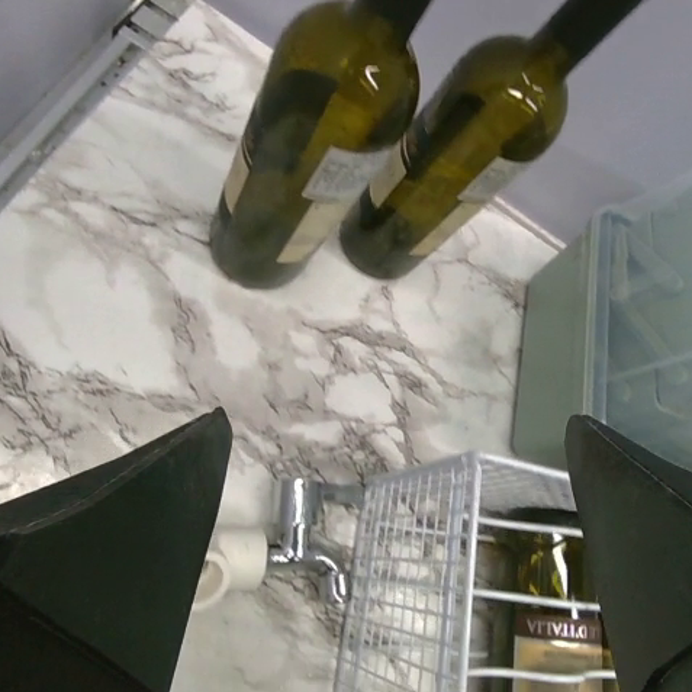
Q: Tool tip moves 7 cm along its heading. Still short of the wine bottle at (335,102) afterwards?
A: yes
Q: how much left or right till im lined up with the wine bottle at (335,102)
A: The left/right gap between the gripper fingers and the wine bottle at (335,102) measures 3.3 cm left.
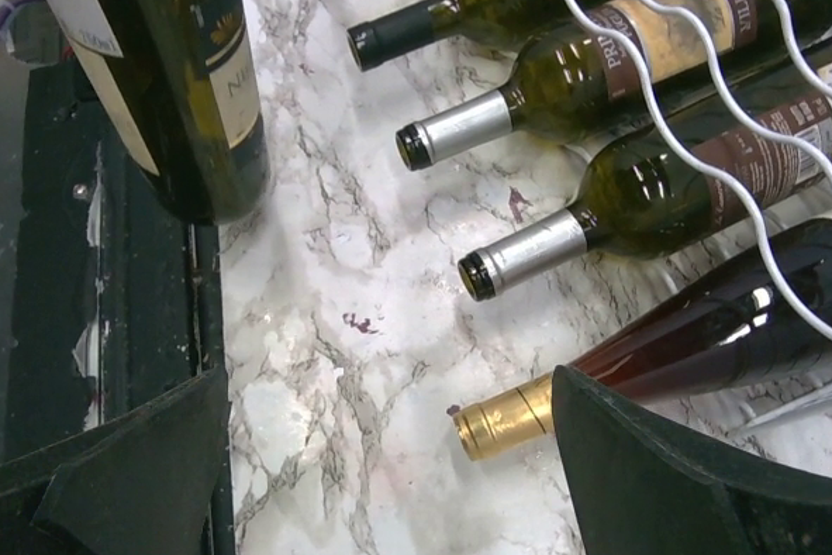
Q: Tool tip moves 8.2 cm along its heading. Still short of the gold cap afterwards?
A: no
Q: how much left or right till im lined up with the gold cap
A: The left/right gap between the gripper fingers and the gold cap measures 5.1 cm right.
